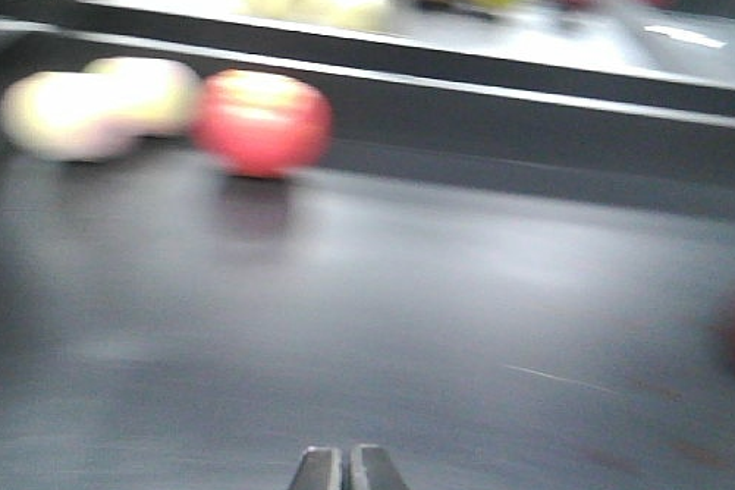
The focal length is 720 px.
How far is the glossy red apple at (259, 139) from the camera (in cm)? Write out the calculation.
True size ≈ 9.6 cm
Edges: (255, 176), (268, 73)
Size in pixels = √((268 - 255)² + (176 - 73)²) = 104 px
Distance from the camera = focal length · true size / size in pixels = 720 · 9.6 / 104 = 66.5 cm
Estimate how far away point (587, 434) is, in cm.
46.9
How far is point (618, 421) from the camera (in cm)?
48.3
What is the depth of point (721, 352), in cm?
55.9
